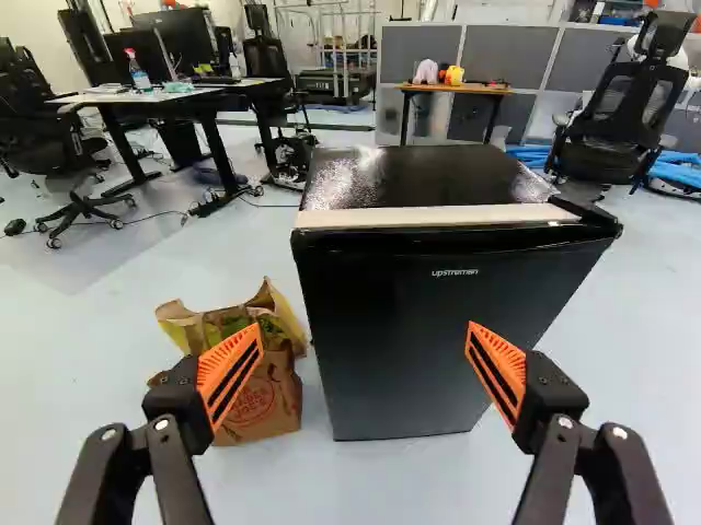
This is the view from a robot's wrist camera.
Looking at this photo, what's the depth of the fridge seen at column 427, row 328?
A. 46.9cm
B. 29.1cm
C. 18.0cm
A
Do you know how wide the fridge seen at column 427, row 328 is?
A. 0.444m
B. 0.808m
A
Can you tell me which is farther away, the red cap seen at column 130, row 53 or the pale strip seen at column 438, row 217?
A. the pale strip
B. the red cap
B
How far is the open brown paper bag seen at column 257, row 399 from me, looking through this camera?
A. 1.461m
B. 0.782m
B
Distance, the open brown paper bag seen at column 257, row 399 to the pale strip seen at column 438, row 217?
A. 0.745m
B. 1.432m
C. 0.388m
A
